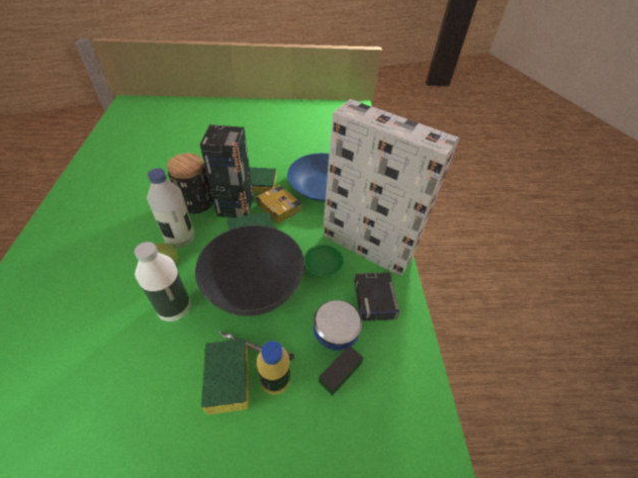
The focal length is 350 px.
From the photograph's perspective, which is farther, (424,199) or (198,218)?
(198,218)

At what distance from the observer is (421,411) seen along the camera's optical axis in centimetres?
55.5

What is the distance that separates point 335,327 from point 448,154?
33.2 centimetres

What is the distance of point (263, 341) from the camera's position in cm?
62.0

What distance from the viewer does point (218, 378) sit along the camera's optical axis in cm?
53.4

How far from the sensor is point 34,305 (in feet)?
2.114

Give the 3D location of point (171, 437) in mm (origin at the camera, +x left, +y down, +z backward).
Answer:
(216, 290, -515)

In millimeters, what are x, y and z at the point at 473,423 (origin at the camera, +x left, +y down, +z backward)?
(-598, 714, -1364)

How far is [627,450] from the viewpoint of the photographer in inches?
52.31

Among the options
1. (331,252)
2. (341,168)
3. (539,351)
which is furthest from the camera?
(539,351)

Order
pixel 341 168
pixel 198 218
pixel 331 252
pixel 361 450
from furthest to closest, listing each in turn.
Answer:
pixel 198 218 → pixel 331 252 → pixel 341 168 → pixel 361 450

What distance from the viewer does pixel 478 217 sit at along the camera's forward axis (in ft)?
6.982

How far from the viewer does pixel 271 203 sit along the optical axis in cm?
81.4

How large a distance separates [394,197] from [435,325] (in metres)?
1.205

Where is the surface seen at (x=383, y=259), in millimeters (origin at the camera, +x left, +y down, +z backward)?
(-133, 41, -721)

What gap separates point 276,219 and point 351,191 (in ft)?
0.721

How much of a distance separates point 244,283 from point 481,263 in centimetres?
157.8

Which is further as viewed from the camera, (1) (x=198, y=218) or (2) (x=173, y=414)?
(1) (x=198, y=218)

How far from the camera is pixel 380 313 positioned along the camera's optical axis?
0.638 meters

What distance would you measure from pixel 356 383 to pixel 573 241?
203.9 cm

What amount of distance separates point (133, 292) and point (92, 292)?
0.252 ft

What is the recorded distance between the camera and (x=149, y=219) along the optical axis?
0.799 meters
